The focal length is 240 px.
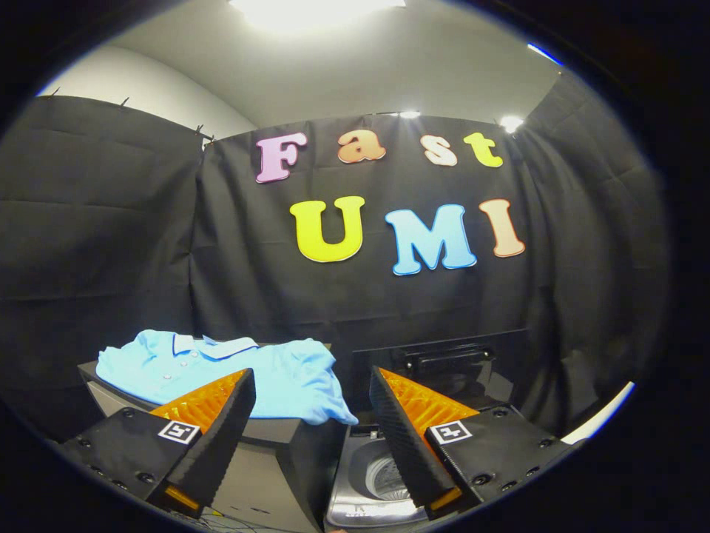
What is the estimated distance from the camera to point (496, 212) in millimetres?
943

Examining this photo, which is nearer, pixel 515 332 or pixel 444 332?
pixel 515 332

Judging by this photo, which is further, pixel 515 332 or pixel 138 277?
pixel 138 277

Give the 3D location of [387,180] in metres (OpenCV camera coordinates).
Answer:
(0.157, -0.439, 1.016)

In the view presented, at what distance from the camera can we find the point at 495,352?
14.16 inches

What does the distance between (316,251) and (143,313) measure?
29.93 inches

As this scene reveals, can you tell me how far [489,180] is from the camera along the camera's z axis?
0.975m

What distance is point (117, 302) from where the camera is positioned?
51.5 centimetres

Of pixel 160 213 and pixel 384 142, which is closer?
pixel 160 213

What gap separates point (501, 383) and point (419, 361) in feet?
0.639

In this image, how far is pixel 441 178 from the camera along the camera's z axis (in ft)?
3.264

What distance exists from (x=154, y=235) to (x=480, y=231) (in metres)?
1.343

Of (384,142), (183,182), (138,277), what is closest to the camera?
(138,277)

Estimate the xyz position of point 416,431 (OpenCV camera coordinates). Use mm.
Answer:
(28, 74, 72)

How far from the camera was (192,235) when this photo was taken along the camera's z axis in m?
0.892

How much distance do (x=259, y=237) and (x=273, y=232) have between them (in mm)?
66

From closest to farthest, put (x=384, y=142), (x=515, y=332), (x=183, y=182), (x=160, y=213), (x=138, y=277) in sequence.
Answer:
(x=515, y=332)
(x=138, y=277)
(x=160, y=213)
(x=183, y=182)
(x=384, y=142)

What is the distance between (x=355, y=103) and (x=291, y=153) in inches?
68.62

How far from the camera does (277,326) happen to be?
0.939 metres

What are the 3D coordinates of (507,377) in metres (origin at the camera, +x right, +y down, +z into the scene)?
(0.308, 0.235, 0.350)

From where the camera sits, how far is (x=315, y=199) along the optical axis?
103.4 cm

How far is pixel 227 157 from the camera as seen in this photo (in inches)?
39.37

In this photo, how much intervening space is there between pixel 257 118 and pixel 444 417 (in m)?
3.032
